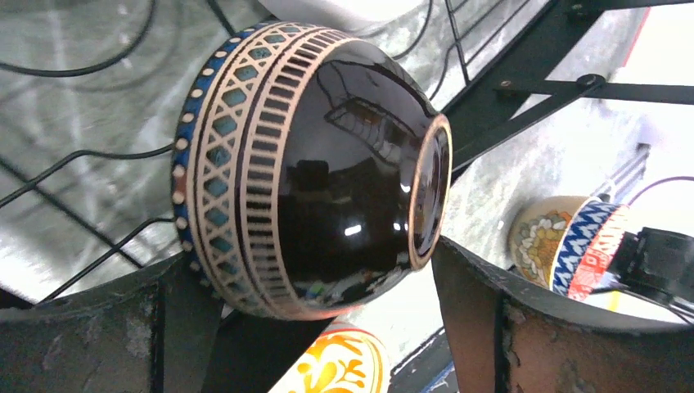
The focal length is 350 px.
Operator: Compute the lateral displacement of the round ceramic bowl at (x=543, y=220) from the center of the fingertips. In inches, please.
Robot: right by 8.0 inches
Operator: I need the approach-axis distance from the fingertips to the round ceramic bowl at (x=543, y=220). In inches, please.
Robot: about 5.1 inches
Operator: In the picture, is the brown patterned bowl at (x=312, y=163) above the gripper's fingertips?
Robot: yes
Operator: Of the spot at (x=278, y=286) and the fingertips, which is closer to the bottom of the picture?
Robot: the spot at (x=278, y=286)
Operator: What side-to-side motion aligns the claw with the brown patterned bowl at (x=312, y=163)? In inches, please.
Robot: left by 0.1 inches
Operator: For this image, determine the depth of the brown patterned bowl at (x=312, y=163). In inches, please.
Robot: about 3.5 inches
